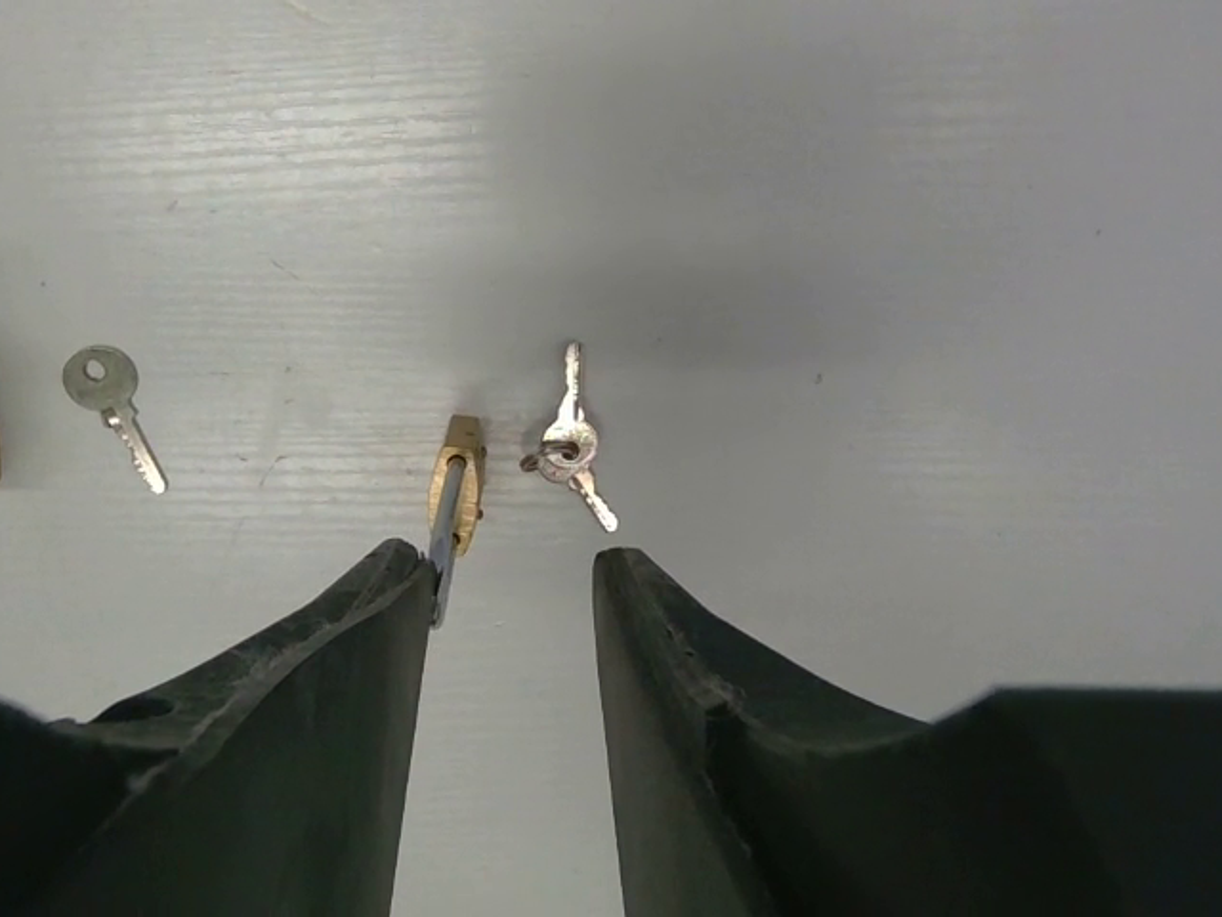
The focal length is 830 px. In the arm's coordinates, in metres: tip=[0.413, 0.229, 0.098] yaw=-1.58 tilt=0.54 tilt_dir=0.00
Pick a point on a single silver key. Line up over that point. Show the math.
Single silver key: at (117, 411)
Spot straight below the gripper: (514, 421)
Gap right in the image ≈ -0.110 m
Gap up in the image ≈ 0.002 m
Image right, in the arm's axes = (cos(yaw), sin(yaw)) = (cos(-1.58), sin(-1.58)) = (-0.009, -1.000)
Image up, in the arm's axes = (-sin(yaw), cos(yaw)) = (1.000, -0.009)
Move = gap right · image right + gap up · image up = -0.110 · (-0.009, -1.000) + 0.002 · (1.000, -0.009) = (0.003, 0.110) m
Target = tip + move = (0.413, 0.229) + (0.003, 0.110) = (0.416, 0.339) m
Length of the move = √(0.003² + 0.110²) = 0.110 m
Lined up already (within 0.02 m)? 0.110 ≥ 0.02, so no
